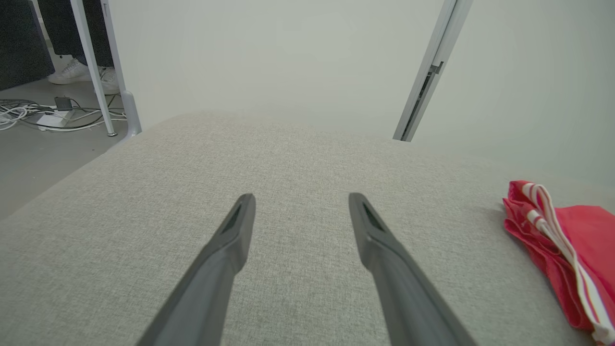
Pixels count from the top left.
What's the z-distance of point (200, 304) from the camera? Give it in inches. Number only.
2.4
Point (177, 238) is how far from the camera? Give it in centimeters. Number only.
20.7
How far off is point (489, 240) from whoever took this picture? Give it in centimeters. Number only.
24.9
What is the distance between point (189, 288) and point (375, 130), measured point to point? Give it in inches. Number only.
32.0
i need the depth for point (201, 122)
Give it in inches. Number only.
17.0
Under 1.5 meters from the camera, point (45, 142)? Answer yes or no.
yes
